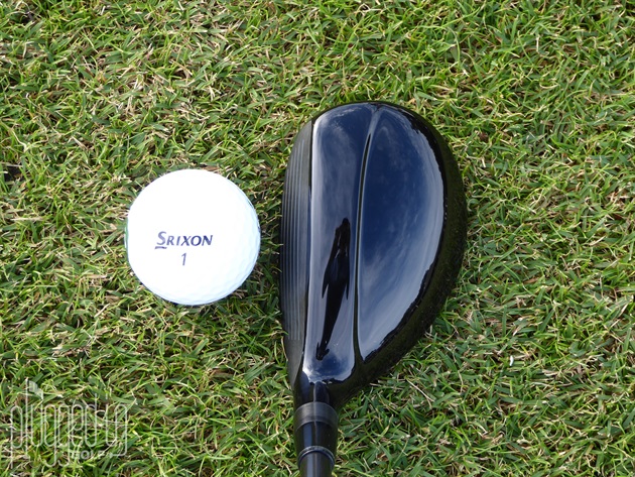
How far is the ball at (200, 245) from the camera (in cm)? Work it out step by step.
Edges: (124, 239), (260, 239)
True size ≈ 4.3 cm
Size in pixels = 260 − 124 = 136 px
Focal length ≈ 1960 px
Distance = focal length × true size / size in pixels = 1960 × 4.3 / 136 = 62.0 cm
